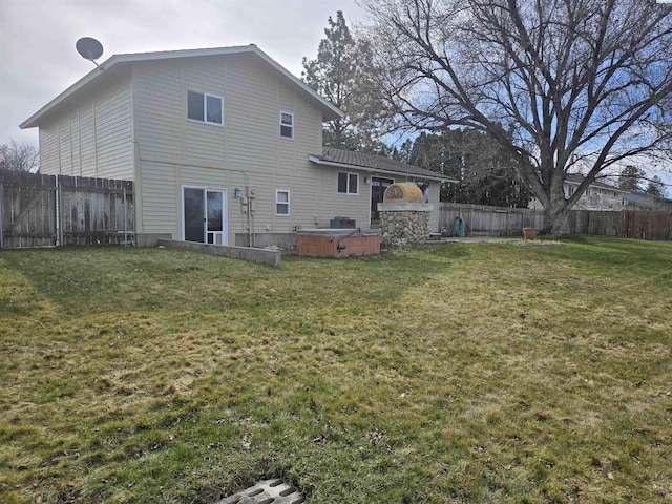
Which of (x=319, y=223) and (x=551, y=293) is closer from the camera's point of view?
(x=551, y=293)

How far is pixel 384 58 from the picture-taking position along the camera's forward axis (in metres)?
19.0

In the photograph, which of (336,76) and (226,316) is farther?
(336,76)

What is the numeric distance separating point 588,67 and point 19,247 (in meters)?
21.6

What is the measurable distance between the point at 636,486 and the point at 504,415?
2.94 feet

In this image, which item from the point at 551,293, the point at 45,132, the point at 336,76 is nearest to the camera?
the point at 551,293

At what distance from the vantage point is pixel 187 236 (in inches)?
476

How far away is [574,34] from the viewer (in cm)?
1639

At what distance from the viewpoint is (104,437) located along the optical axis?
2570 mm

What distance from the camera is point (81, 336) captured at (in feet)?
13.9

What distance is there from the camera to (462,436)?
2.79 meters

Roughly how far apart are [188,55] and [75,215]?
5.52m

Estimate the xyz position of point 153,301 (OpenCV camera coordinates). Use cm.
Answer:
(-259, 71, 562)

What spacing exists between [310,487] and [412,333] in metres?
2.99

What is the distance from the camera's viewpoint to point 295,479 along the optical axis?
2309mm

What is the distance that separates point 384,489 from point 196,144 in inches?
469

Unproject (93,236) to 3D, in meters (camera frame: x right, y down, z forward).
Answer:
(-6.56, -0.41, 10.72)

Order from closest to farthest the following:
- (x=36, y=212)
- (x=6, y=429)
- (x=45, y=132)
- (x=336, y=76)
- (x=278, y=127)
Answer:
(x=6, y=429)
(x=36, y=212)
(x=278, y=127)
(x=45, y=132)
(x=336, y=76)

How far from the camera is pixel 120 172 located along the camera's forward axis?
11.7 metres

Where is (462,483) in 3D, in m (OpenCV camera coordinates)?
(0.74, 1.36, 2.32)

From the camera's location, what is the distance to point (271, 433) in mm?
2719

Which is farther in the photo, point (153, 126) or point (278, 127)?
point (278, 127)

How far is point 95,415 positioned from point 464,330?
4.16 meters
